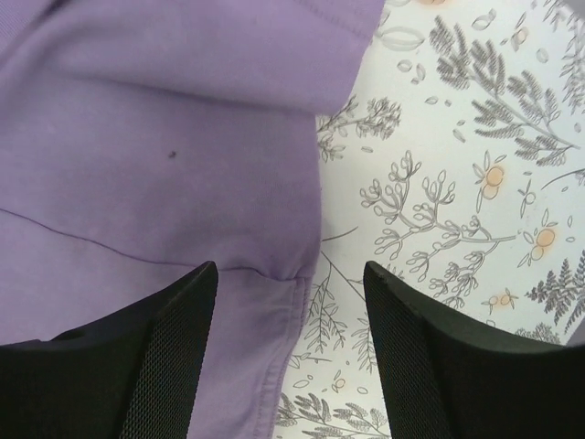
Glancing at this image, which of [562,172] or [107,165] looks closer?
[107,165]

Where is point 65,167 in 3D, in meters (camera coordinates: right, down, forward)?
(-0.090, -0.022, 0.141)

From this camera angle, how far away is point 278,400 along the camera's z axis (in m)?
0.199

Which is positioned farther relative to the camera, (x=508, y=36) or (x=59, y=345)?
(x=508, y=36)

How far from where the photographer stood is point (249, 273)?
0.567ft

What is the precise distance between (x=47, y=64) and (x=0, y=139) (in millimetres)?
33

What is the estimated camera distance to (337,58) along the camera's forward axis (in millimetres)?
153

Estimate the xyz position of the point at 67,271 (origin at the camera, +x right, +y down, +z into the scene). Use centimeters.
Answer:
(-9.7, 2.0, 15.3)

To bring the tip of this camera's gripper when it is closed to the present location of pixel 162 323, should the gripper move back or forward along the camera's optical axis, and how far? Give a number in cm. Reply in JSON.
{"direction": "back", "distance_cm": 6.1}

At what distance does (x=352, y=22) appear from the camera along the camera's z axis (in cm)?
15.0

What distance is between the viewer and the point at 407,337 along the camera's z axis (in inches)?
3.70

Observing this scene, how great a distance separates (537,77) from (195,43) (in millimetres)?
166

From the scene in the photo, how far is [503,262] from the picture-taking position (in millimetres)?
208

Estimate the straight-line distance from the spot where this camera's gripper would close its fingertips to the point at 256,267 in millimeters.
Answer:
29

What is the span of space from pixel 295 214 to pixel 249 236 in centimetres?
2.4

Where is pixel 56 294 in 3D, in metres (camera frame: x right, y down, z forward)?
(-0.103, 0.031, 0.154)

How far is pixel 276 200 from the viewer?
0.166 meters

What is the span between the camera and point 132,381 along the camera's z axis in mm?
73

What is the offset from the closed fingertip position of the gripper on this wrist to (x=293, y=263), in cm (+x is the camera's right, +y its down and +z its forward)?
(0.2, 0.1, 2.8)

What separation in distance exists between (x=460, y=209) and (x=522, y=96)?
0.064 m

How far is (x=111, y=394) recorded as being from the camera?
0.213 feet

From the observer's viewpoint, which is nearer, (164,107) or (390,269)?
(164,107)

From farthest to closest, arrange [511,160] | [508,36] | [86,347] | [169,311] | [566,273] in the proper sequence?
[566,273] > [511,160] > [508,36] > [169,311] > [86,347]

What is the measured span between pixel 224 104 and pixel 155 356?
10.3 centimetres

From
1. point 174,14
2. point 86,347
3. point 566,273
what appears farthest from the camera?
point 566,273

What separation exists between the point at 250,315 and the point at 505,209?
0.150 meters

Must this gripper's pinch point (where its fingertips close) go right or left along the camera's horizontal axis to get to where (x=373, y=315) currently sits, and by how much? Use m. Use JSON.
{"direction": "right", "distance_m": 0.031}
